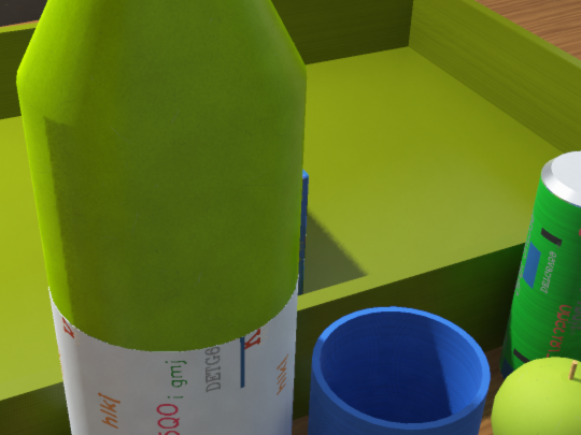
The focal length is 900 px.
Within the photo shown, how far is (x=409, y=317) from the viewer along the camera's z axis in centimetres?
38.5

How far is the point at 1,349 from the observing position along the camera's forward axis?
0.507 m

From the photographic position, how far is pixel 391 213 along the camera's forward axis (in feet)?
2.084

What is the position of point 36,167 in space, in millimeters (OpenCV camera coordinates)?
(-76, -15, 272)

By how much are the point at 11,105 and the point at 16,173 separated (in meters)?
0.090

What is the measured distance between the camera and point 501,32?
0.751m

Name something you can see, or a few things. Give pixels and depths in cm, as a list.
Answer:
- can [576, 259]: 42.8 cm

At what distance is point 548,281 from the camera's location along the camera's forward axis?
0.443 m

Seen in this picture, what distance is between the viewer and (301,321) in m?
0.436

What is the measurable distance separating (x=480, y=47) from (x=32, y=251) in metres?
0.420

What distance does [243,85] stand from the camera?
0.251 m

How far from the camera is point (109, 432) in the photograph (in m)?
0.315

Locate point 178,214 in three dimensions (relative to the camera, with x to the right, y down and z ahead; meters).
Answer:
(-0.032, -0.001, 0.258)
